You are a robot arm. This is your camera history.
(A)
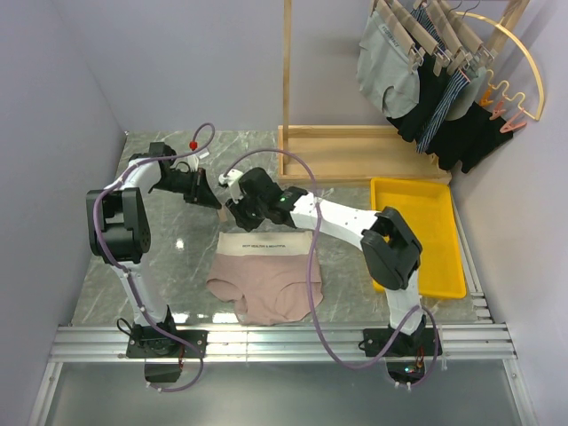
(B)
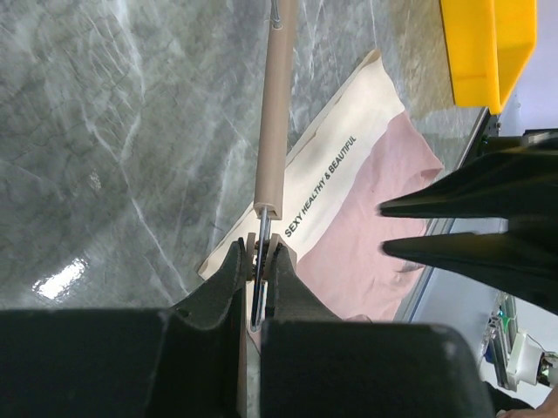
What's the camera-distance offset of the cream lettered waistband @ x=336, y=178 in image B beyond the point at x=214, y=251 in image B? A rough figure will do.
3 inches
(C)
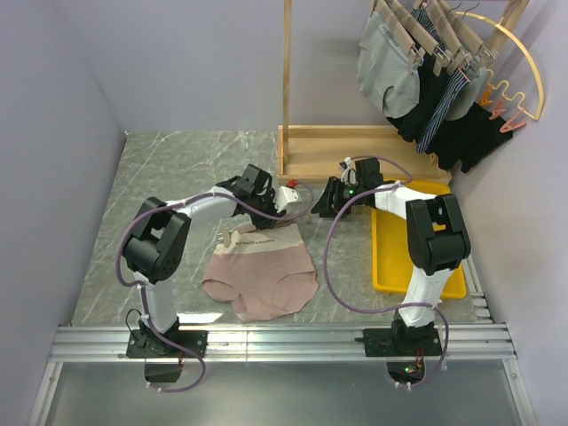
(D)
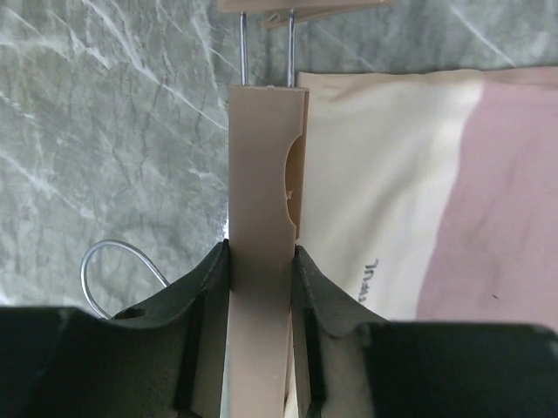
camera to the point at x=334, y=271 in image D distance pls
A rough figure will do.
7 inches
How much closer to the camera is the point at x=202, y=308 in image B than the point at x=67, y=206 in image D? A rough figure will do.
4 inches
